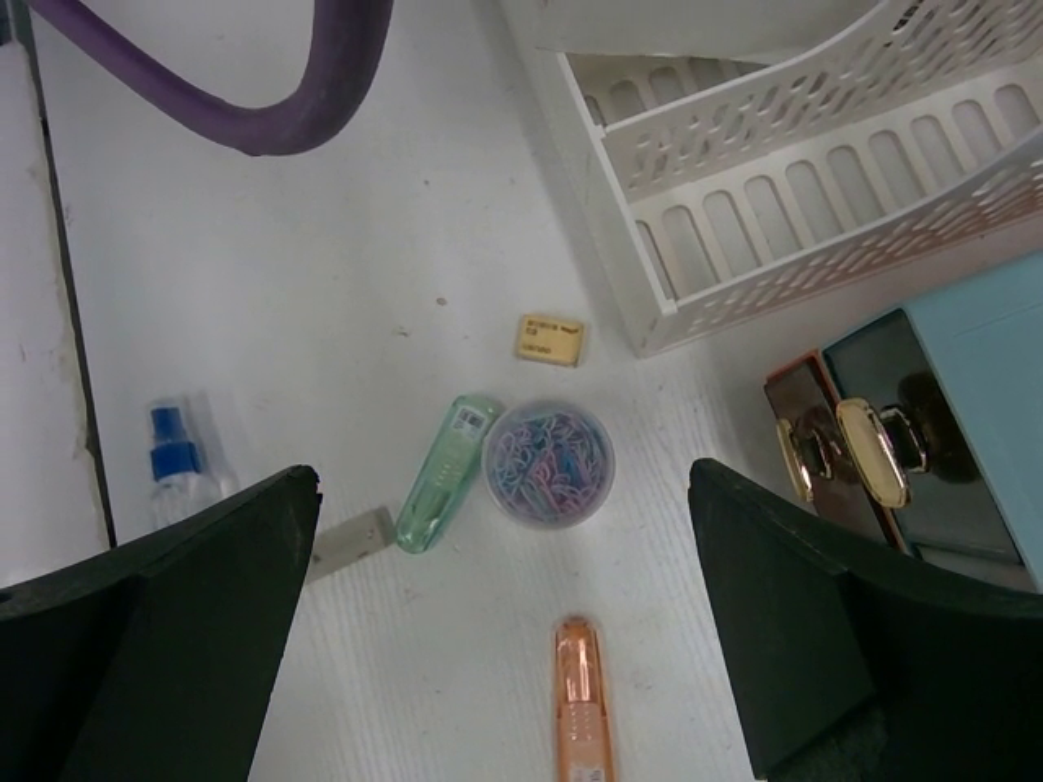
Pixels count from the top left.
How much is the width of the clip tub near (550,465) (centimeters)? 5.8
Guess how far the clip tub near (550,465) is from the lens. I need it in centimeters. 29.1
